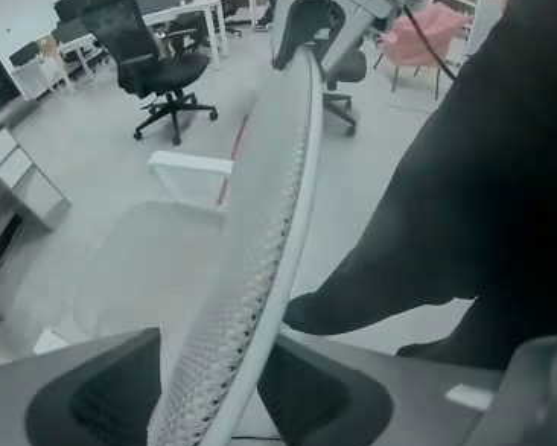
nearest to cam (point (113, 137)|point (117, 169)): Point (117, 169).
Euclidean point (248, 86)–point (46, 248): 2.23 m.
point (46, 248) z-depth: 0.92 m.
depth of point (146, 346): 0.07 m.
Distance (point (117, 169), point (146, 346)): 1.72 m.
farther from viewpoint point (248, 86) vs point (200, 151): Point (248, 86).
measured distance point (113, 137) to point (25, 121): 2.59 m.
